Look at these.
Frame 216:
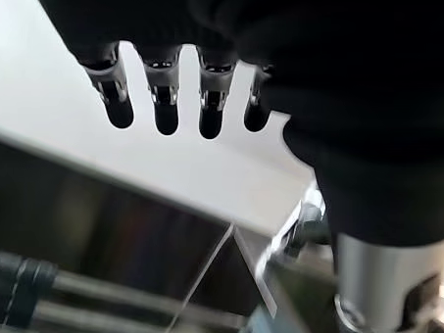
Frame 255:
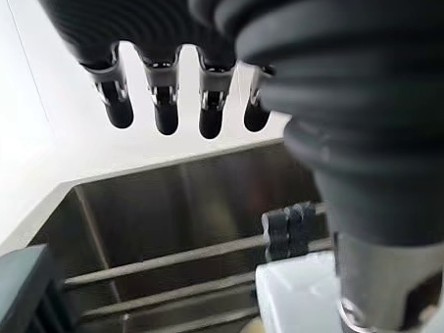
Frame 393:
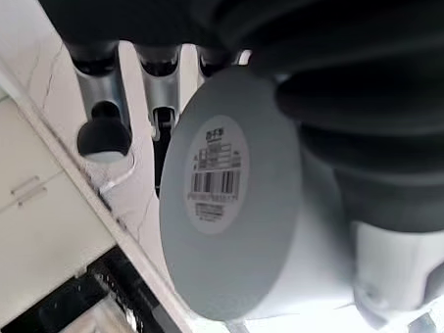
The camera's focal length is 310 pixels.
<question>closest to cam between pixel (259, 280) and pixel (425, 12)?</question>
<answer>pixel (425, 12)</answer>
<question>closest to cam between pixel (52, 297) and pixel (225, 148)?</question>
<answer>pixel (225, 148)</answer>
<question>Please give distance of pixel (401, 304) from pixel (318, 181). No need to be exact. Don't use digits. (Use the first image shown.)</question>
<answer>four centimetres</answer>
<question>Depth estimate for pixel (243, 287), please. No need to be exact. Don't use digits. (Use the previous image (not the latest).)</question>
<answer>twenty-two centimetres</answer>
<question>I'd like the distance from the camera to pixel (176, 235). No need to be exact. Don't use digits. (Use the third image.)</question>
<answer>eleven centimetres</answer>
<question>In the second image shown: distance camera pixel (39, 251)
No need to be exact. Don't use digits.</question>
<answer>fifteen centimetres</answer>
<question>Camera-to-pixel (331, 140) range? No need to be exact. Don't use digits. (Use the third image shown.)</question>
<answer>six centimetres</answer>
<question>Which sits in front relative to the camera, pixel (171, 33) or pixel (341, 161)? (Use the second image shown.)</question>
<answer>pixel (341, 161)</answer>
